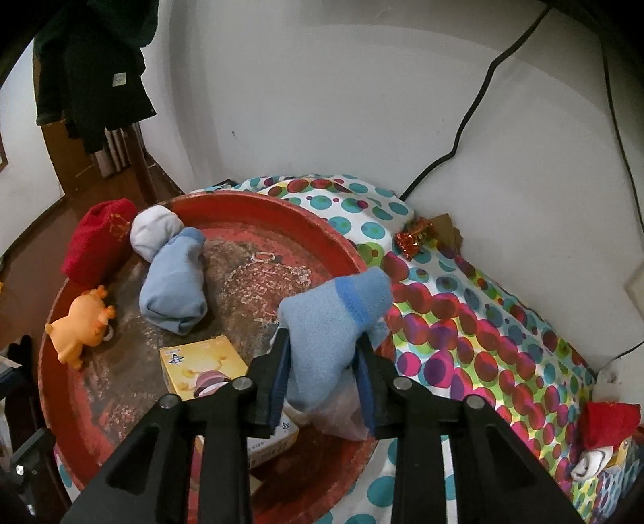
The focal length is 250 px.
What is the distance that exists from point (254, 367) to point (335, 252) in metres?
0.144

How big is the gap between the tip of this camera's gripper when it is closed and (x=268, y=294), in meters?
0.102

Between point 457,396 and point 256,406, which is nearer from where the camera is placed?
point 256,406

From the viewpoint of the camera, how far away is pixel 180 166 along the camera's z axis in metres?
1.014

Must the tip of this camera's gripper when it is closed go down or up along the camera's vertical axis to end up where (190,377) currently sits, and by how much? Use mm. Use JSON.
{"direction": "down", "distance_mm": 23}

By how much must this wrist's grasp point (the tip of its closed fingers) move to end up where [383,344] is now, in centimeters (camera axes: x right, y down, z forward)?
(3.9, 0.9, 2.3)

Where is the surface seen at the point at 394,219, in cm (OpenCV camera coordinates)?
(8.2, -6.0, 26.5)

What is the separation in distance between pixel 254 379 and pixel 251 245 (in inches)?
7.63

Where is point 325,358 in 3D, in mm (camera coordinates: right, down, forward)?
(2, 35, 97)

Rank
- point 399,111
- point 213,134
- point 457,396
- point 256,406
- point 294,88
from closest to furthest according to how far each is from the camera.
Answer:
point 256,406, point 457,396, point 399,111, point 294,88, point 213,134

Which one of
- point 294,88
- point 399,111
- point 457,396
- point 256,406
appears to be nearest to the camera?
point 256,406

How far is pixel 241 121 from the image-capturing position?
1.496 ft

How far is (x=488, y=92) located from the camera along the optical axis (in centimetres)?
14.5

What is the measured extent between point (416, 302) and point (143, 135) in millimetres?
2592

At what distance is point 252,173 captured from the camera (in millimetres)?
539

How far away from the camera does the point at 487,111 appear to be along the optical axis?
159mm

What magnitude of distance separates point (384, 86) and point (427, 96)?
5.4cm

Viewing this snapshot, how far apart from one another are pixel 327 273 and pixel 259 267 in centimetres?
6.6

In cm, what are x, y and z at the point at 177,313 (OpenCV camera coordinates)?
(-10.9, 3.1, 16.4)

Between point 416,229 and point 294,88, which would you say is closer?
point 416,229

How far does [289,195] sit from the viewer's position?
28.4 cm

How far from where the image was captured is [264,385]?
77 mm

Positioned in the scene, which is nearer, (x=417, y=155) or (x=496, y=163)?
(x=496, y=163)

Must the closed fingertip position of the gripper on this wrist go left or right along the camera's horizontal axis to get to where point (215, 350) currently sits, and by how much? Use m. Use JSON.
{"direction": "left", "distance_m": 0.070}

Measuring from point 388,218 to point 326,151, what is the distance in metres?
0.164

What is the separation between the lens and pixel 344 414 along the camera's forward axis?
0.115m

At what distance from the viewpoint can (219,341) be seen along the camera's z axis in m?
0.155
